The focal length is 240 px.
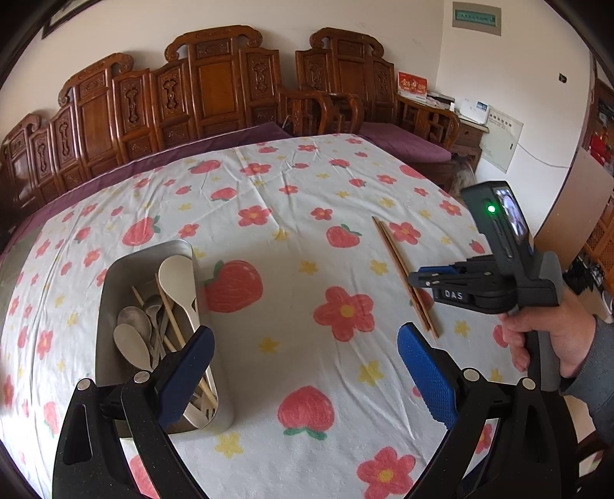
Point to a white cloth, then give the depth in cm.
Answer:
(292,200), 40.3 cm

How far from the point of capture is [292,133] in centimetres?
100.6

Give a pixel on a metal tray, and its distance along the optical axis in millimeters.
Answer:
(111, 276), 212 millimeters

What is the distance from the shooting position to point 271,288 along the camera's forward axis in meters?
0.27

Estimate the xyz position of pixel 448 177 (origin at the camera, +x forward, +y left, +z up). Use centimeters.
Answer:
(110.3, -79.9, 47.4)

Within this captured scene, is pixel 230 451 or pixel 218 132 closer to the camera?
pixel 230 451

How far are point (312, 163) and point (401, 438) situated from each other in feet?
1.75

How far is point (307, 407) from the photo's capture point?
18.3 centimetres

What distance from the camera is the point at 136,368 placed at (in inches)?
7.37

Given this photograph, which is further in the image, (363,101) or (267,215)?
(363,101)

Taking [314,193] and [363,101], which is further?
[363,101]

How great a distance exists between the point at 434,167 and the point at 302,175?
0.89m

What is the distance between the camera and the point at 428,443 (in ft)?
0.49

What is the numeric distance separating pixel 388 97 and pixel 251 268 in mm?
1584

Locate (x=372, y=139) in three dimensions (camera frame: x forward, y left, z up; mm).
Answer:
(905, -287, 531)

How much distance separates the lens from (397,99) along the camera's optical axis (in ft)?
4.02

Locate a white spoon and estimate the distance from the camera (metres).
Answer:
(179, 278), 0.242 metres

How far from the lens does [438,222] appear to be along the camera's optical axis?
14.97 inches

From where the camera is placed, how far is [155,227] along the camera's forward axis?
13.65 inches

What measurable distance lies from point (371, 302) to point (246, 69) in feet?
4.24
